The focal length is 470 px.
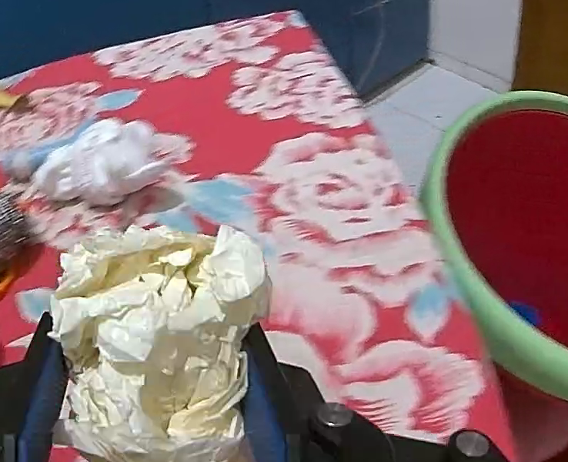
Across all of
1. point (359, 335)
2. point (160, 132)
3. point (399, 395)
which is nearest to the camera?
point (399, 395)

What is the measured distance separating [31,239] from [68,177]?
0.044 meters

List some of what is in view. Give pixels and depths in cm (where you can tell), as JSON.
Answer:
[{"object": "white tissue wad", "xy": [101, 162], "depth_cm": 23.0}, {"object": "green-rimmed red bucket", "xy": [455, 235]}]

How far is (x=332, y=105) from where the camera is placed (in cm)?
32.1

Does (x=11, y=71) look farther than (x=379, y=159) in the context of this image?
Yes

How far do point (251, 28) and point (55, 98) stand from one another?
0.197 m

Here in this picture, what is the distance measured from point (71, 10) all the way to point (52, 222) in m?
0.503

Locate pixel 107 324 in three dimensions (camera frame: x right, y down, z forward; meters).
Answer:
(-0.035, 0.020, 0.091)

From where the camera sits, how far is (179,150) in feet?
0.981

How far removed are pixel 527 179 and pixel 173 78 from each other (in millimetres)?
318

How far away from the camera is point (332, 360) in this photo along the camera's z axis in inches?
7.63

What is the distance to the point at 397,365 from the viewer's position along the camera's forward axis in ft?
0.622

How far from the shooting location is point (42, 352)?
0.291 ft

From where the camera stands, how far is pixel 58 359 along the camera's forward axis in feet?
0.300

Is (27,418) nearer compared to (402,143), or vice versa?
(27,418)

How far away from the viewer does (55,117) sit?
1.135 feet

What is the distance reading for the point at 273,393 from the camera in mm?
88

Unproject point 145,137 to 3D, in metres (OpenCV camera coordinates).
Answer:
(-0.070, -0.048, 0.231)
